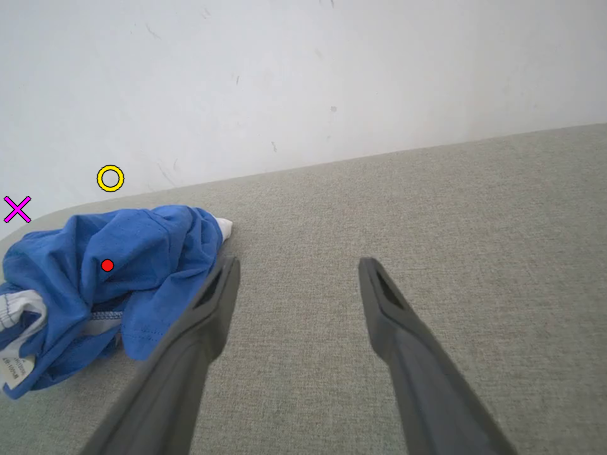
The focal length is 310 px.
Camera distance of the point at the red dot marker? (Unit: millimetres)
Roughly 206 millimetres
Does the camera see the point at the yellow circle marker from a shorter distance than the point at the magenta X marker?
Yes
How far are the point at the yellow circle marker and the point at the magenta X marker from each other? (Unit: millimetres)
Roughly 377 millimetres
